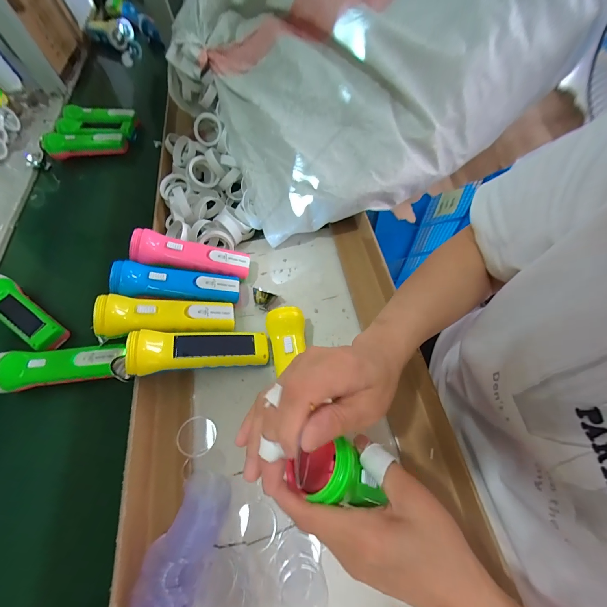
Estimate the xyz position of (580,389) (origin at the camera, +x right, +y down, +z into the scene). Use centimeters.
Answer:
(19.0, 5.9, 20.1)

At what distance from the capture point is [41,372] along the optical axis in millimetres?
376

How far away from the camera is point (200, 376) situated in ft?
1.249

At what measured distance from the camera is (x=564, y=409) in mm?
209

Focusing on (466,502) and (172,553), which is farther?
(466,502)

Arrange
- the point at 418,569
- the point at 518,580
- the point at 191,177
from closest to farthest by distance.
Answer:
the point at 418,569
the point at 518,580
the point at 191,177

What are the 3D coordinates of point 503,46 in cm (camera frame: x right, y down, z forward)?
(29.5, -38.0, 43.3)

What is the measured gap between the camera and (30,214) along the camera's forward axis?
0.751m

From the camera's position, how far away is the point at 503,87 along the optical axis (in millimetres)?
470

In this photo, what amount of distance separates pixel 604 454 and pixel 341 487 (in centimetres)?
17.1

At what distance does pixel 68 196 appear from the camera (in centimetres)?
74.8

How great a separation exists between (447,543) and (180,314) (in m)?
0.333

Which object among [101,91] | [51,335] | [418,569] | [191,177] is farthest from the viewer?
[101,91]

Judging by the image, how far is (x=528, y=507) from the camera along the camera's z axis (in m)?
0.270

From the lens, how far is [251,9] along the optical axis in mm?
533

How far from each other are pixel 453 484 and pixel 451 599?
0.149 m

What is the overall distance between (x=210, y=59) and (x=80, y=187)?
0.489 meters

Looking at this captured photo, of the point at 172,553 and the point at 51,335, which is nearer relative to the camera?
the point at 172,553

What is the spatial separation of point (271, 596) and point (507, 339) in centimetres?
32.4

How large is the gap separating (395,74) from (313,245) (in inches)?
13.75

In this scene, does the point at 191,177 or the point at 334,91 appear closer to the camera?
the point at 334,91

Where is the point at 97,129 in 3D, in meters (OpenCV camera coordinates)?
(-0.459, -0.387, 0.652)

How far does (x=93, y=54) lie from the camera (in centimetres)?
102.5
